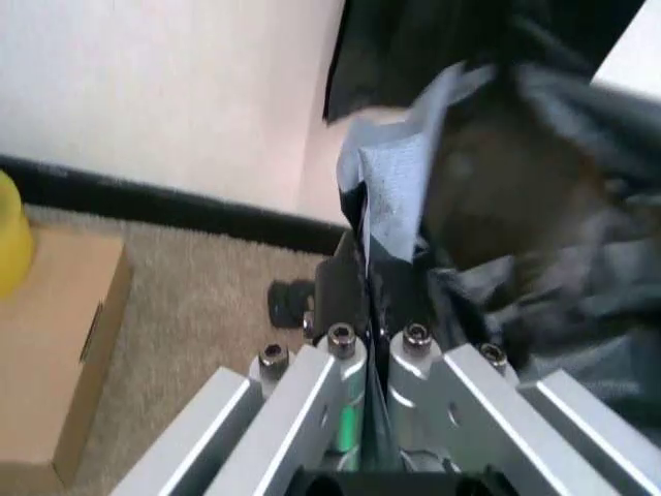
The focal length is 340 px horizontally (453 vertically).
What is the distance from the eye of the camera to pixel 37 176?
16.14 inches

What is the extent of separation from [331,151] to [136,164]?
251 millimetres

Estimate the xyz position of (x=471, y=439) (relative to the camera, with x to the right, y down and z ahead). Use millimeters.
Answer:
(30, 30, 71)

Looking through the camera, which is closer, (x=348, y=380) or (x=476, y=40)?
(x=348, y=380)

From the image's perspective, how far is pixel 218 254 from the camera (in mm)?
484

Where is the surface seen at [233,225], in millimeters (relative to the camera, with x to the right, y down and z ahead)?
(-142, -27, 492)

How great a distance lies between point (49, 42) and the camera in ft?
1.104

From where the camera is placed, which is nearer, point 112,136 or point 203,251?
point 112,136

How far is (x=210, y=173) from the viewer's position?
44.6 cm

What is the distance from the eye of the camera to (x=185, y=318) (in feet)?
1.382

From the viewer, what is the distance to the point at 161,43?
34.9cm

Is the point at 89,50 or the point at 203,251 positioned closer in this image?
the point at 89,50

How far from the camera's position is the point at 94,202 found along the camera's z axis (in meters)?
0.439

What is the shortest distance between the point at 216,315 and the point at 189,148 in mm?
164

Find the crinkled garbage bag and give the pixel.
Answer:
[515,197]

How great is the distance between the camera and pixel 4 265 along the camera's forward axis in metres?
0.301

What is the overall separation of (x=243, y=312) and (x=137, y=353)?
0.129m
